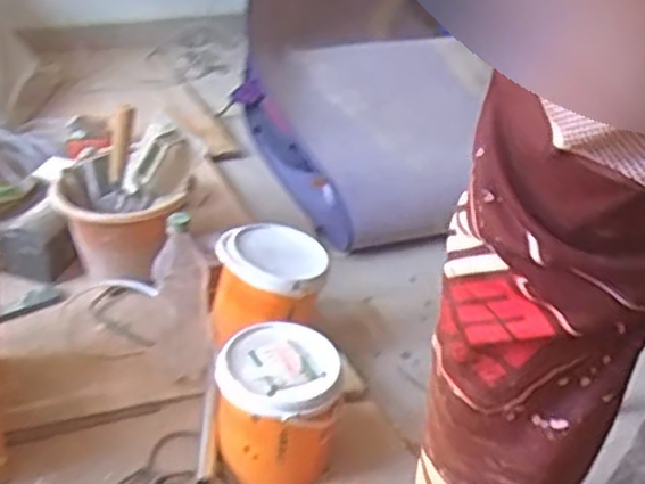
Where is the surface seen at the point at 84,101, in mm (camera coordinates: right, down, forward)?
(-639, -379, 2061)

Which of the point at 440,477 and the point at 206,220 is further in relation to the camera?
the point at 206,220

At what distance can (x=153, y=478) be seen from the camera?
1027 millimetres

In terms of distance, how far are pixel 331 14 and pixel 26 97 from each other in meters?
0.81

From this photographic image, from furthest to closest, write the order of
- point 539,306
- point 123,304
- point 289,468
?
point 123,304 → point 289,468 → point 539,306

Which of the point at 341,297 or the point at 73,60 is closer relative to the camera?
the point at 341,297

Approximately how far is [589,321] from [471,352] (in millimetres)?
61

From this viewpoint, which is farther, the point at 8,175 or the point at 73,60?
the point at 73,60

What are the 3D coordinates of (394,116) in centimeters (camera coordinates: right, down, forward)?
(15.9, -28.6, 185.9)

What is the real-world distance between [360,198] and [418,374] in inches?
18.98

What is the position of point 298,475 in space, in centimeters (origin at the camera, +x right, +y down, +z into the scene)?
(-3.3, 30.8, 104.5)

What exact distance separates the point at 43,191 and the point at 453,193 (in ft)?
2.74

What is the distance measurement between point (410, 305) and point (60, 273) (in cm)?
62.4

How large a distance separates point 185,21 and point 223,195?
0.95m

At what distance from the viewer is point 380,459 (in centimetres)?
110.7

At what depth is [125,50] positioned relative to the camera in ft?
7.62

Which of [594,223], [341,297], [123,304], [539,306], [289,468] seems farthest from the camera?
[341,297]

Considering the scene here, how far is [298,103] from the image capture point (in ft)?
5.98

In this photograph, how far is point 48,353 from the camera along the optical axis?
3.911 feet

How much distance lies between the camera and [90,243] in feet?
4.29

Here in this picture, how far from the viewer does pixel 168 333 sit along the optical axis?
1230mm

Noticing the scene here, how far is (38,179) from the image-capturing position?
1.44 m

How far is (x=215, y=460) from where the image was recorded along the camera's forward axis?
1027 mm
